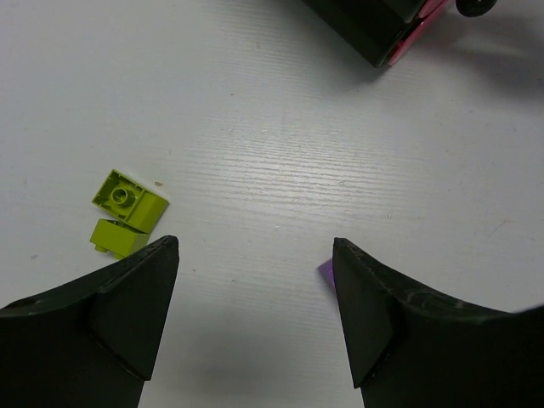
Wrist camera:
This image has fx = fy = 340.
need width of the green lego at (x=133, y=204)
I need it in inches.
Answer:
roughly 1.2 in
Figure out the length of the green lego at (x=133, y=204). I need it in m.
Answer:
Maybe 0.051 m.
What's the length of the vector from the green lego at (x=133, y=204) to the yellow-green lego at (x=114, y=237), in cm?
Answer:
It comes to 3.2 cm.
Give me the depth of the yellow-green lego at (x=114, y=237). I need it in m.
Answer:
Somewhere near 0.251 m.
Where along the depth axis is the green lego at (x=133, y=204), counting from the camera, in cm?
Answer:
Estimated at 26.9 cm.
